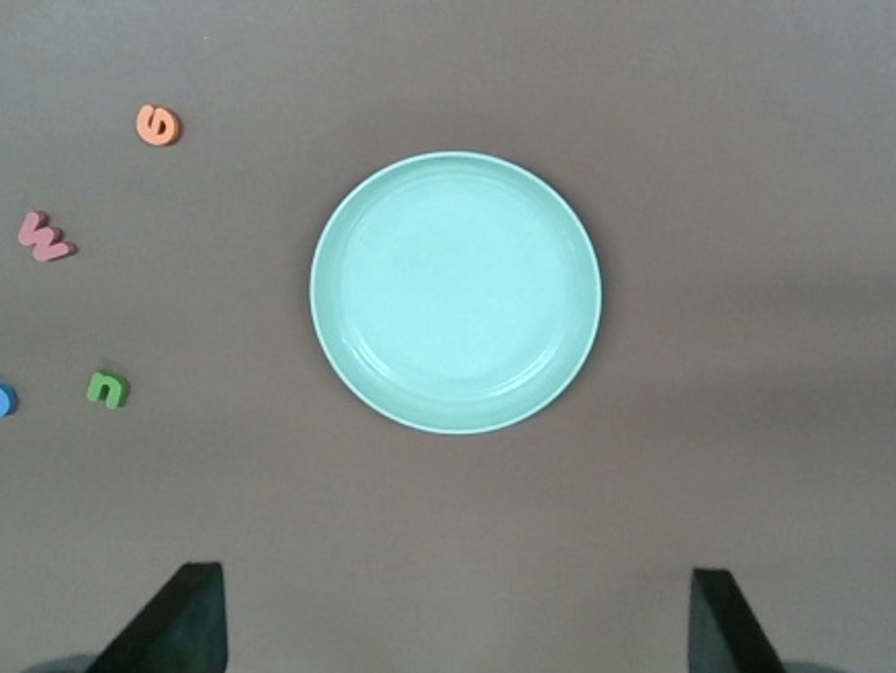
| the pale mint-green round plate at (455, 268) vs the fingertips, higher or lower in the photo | Higher |
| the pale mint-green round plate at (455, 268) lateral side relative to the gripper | Left |
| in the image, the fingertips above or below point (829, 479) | Below |
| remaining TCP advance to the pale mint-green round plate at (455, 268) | 40.1 centimetres |
